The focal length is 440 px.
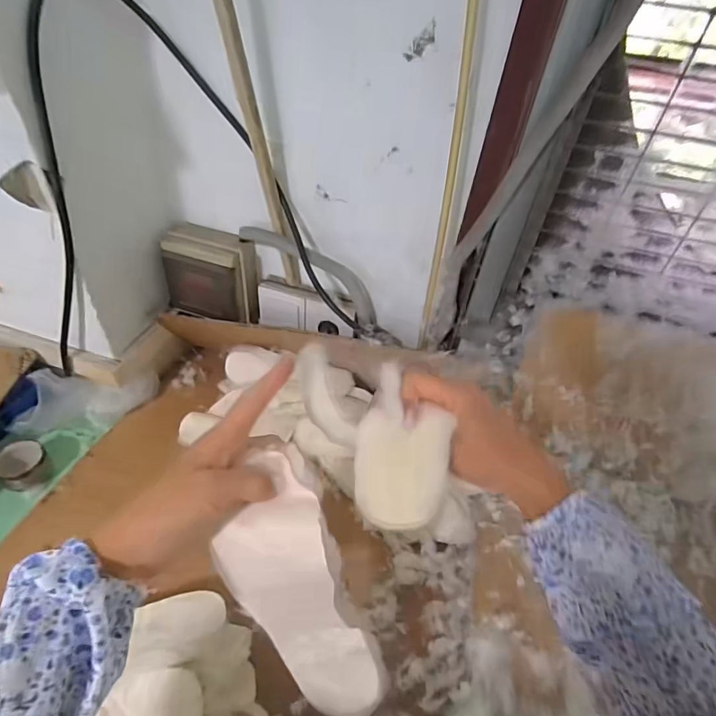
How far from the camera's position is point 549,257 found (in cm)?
58.7

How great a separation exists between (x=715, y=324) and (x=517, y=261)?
263 mm

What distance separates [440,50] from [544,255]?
0.899ft

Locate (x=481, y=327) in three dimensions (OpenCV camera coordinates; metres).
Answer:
(0.184, -0.045, 0.666)

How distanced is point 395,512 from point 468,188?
453 millimetres

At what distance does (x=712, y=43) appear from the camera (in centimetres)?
41.1

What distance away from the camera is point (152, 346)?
0.764m

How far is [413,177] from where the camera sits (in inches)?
23.64

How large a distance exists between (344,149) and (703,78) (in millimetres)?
392

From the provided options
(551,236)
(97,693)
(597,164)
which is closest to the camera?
(97,693)

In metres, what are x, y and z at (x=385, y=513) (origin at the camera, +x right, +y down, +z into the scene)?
(0.018, 0.101, 0.290)

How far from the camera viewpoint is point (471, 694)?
1.404 ft

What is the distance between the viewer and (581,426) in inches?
24.46

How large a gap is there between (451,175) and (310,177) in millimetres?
209

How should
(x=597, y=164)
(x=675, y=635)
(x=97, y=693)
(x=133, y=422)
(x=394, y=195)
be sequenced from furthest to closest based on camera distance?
(x=133, y=422), (x=394, y=195), (x=597, y=164), (x=675, y=635), (x=97, y=693)

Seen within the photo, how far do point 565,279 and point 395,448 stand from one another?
16.37 inches

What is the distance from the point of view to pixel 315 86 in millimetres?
566

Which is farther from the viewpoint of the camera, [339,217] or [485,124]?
[339,217]

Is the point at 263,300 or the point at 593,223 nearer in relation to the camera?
the point at 593,223

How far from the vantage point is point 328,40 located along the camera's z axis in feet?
1.746

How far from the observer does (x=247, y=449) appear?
0.306 m

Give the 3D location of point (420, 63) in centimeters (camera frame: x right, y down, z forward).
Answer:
(7.2, -34.2, 51.7)

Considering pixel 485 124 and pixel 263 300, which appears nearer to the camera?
pixel 485 124
